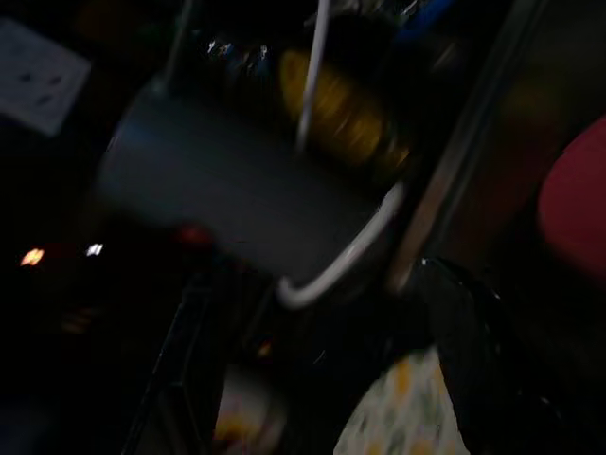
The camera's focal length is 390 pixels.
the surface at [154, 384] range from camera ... 6.6 centimetres.
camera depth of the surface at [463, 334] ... 8.1 centimetres.
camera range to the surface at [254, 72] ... 35.9 centimetres.
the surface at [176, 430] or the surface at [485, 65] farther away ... The surface at [485, 65].
